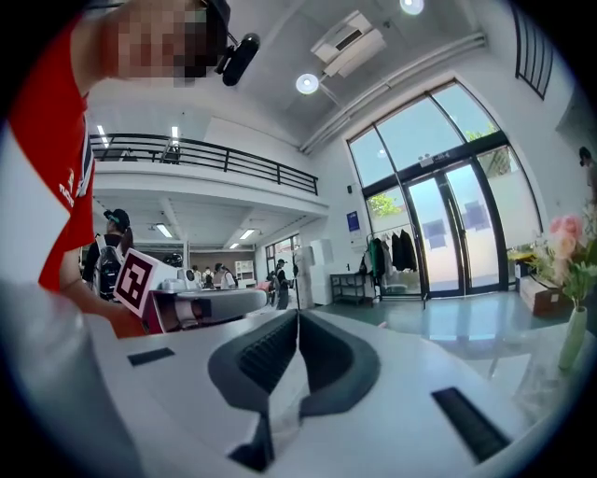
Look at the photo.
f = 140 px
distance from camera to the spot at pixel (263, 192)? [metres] 2.79 meters
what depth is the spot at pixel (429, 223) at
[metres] 2.20 meters
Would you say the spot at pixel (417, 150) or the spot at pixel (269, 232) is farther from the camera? The spot at pixel (269, 232)
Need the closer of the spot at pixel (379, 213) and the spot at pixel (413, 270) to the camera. The spot at pixel (413, 270)
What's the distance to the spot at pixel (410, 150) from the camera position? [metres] 2.40 meters
